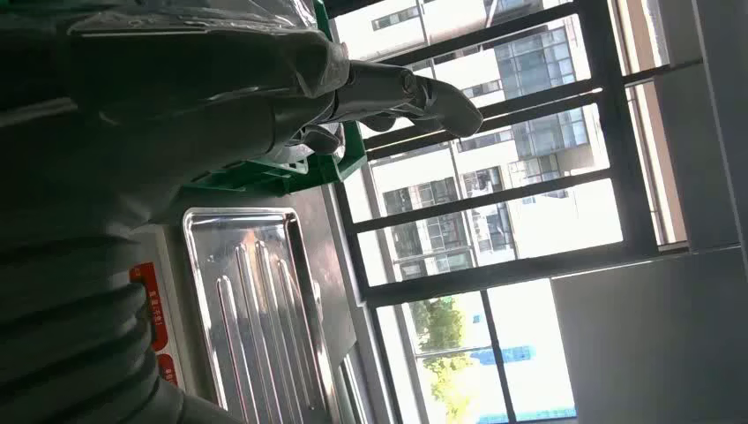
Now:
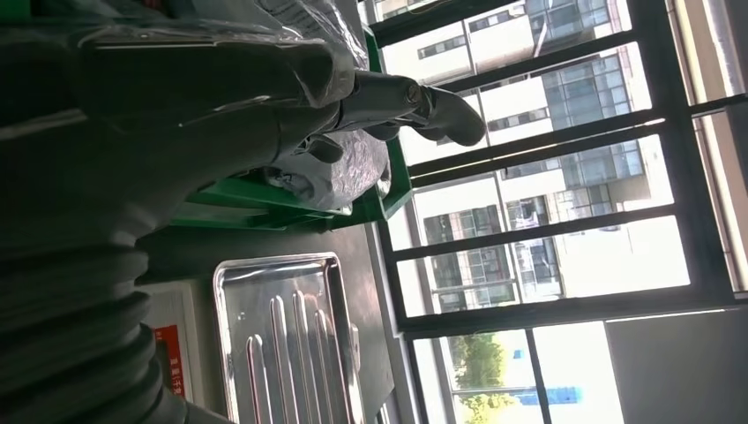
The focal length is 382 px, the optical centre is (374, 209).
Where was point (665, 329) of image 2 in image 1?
[603, 282]
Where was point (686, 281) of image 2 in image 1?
[620, 238]
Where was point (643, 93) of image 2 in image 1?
[584, 63]
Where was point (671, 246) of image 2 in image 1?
[609, 207]
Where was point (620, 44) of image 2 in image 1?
[564, 17]
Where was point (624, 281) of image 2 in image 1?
[569, 241]
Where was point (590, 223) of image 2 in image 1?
[538, 188]
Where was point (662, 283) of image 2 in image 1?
[600, 241]
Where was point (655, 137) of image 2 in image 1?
[594, 106]
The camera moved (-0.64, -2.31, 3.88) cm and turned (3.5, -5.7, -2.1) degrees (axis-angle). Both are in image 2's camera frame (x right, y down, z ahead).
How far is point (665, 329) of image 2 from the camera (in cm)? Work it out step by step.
Same point in image 1: (603, 282)
Lens distortion: small
Corrected for the turn = (603, 282) rotated by (-3.5, 5.7, 2.1) degrees = (659, 322)
Disparity in y = 322 - 329 = -7 px, too small to triangulate
Depth: about 193.0 cm
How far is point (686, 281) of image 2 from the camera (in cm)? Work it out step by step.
Same point in image 1: (620, 238)
Lens distortion: small
Corrected for the turn = (620, 238) rotated by (-3.5, 5.7, 2.1) degrees = (678, 275)
Disparity in x = 678 - 686 = -8 px, too small to triangulate
Depth: about 186.0 cm
